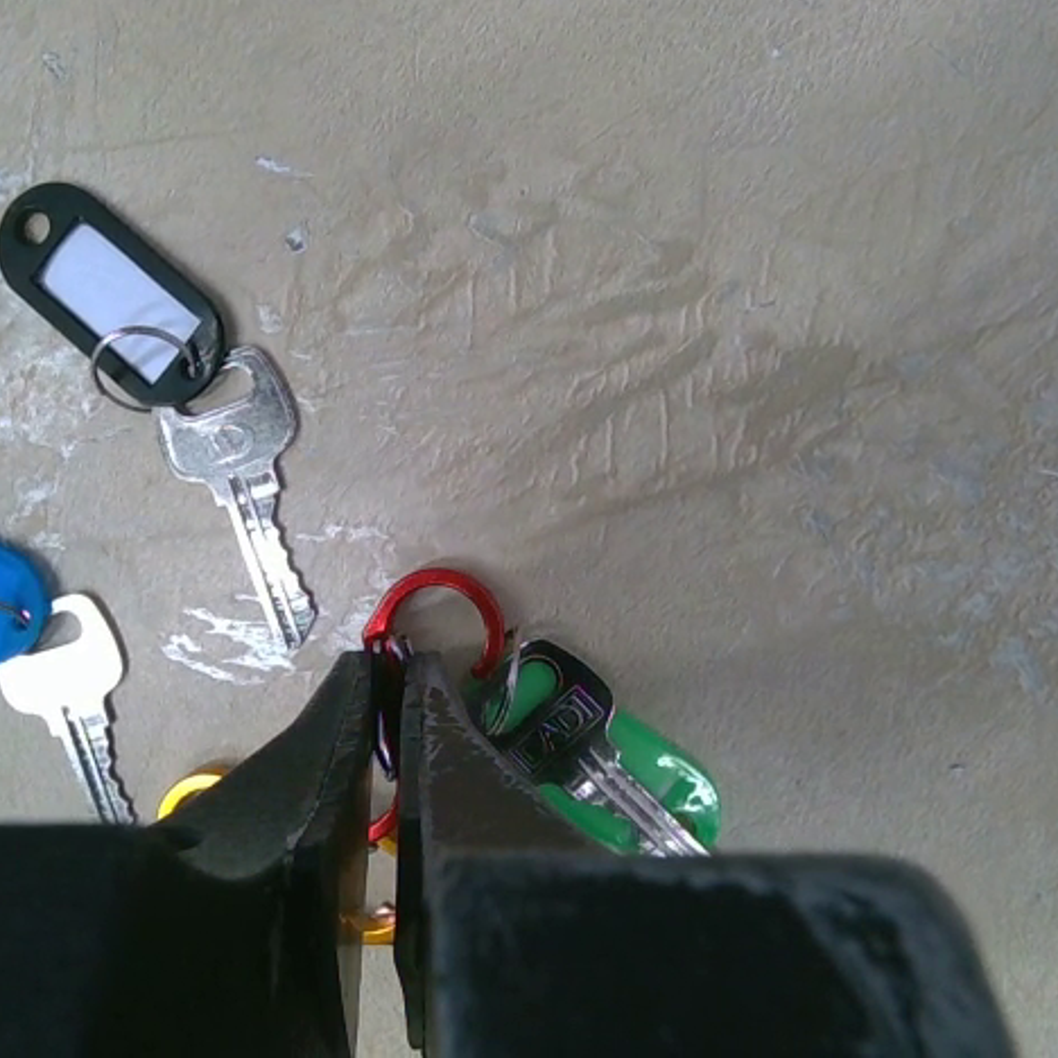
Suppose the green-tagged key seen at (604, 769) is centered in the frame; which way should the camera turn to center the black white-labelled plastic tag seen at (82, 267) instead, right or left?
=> left
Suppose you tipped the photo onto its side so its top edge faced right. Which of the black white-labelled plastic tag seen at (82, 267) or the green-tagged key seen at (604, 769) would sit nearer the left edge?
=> the green-tagged key
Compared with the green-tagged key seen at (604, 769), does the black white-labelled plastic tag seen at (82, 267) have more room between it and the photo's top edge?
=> no
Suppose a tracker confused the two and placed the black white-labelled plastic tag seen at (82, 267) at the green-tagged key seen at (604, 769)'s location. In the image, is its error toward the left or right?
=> right
